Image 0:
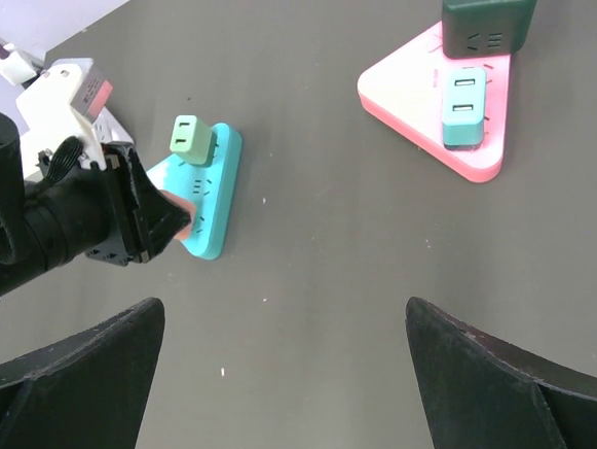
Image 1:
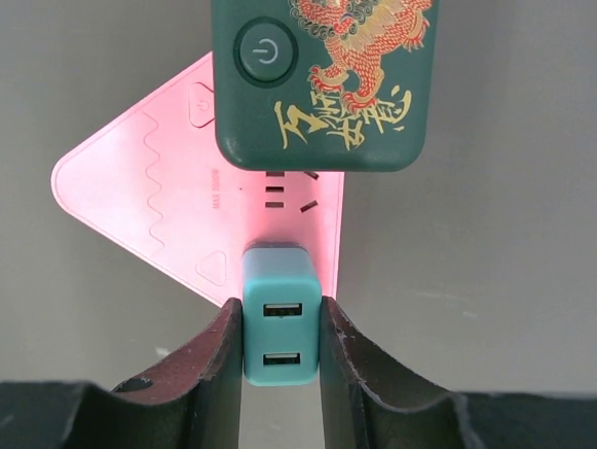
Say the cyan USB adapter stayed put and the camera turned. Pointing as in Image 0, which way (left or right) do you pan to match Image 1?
Right.
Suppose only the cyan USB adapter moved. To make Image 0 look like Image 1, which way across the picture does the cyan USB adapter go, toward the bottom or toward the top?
Toward the bottom.
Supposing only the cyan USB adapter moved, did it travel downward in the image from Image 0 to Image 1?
Yes.
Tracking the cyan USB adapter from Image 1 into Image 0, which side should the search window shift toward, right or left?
Right.
